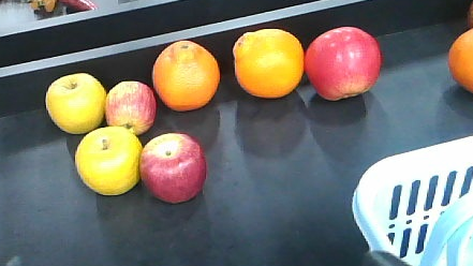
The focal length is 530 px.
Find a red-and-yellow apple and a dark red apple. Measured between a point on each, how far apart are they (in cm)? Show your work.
Red-and-yellow apple: pixel (131, 99), depth ≈ 67.8 cm
Dark red apple: pixel (342, 60), depth ≈ 65.2 cm
Offset across the image ≈ 26.6 cm
Depth offset = 67.8 − 65.2 = 2.6 cm
Distance = √(offset across the image² + depth offset²) = √(26.6² + 2.6²) = 26.7 cm
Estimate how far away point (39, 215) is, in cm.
63.9
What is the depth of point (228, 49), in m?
0.770
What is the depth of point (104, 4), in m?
0.968
